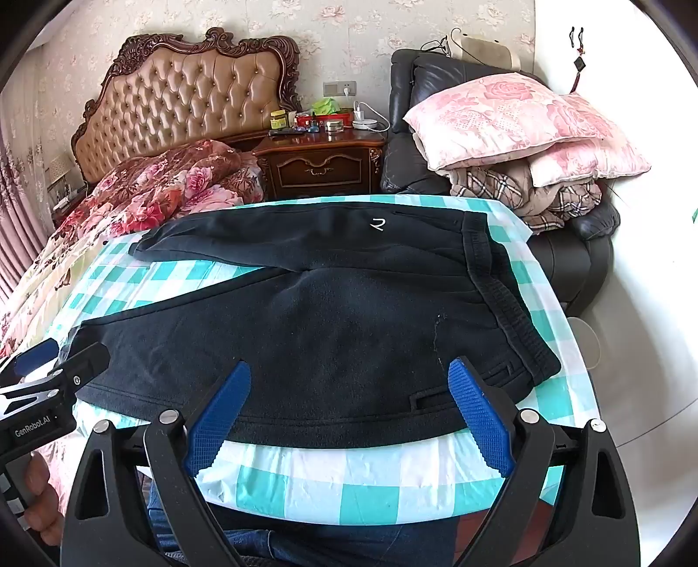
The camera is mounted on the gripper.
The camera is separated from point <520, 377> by 9.7 in.
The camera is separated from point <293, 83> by 44.2 in.
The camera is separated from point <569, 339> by 11.8 in.
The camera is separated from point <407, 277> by 14.1 in.
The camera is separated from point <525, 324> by 11.1 in.
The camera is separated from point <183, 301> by 15.9 in.
